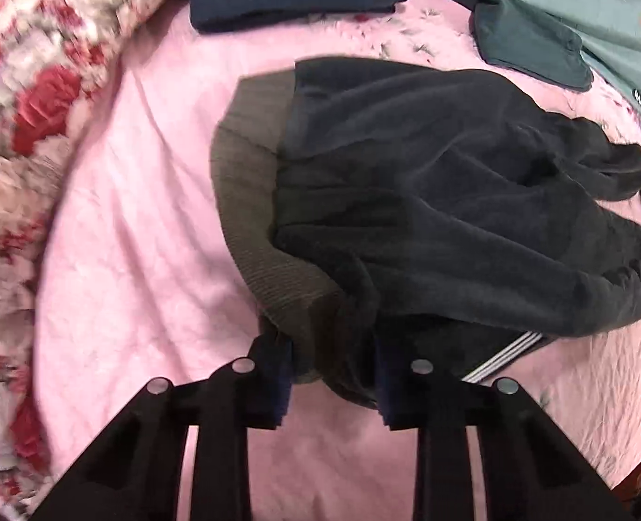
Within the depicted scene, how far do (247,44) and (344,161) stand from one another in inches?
6.55

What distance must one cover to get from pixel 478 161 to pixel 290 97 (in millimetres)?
139

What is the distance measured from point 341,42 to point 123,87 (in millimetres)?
210

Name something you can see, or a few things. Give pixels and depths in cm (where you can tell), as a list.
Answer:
- ribbed grey waistband (256,204): 14.9 cm
- floral quilt (13,129)

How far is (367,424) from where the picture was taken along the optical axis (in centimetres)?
15.7

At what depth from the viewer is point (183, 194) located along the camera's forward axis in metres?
0.173

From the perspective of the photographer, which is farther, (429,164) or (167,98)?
(167,98)

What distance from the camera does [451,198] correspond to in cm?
16.6

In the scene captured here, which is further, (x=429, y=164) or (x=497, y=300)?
(x=429, y=164)

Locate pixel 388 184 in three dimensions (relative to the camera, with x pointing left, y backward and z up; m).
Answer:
(-0.038, -0.155, 0.042)

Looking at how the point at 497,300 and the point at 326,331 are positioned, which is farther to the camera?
the point at 497,300

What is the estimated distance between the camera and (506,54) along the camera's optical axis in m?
0.224

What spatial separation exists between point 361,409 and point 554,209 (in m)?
0.191

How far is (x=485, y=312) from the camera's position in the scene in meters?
0.136

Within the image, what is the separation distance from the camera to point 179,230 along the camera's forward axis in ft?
0.550

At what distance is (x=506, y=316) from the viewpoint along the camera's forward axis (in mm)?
137

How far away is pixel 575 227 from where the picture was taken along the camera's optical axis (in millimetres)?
152

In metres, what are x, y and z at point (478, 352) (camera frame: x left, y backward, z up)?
(-0.085, -0.135, -0.052)
